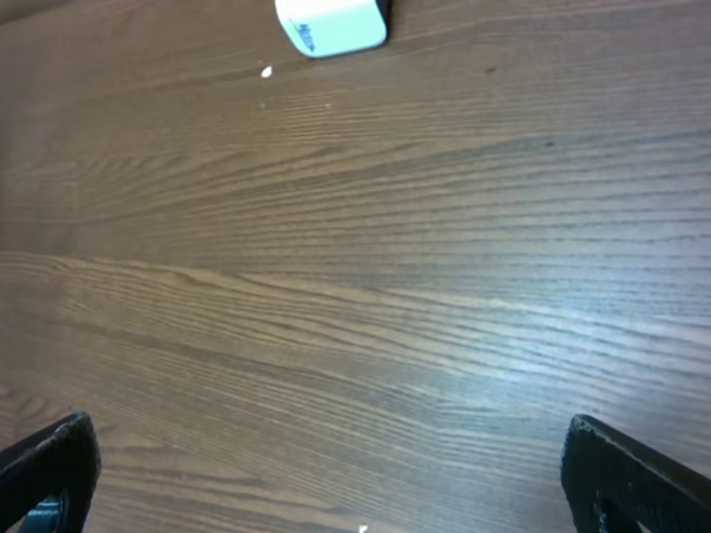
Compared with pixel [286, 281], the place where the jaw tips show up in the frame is lower.
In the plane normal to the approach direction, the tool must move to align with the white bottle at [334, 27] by 0.1 inches right and 3.4 inches up.
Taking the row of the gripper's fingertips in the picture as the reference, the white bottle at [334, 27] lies above it.
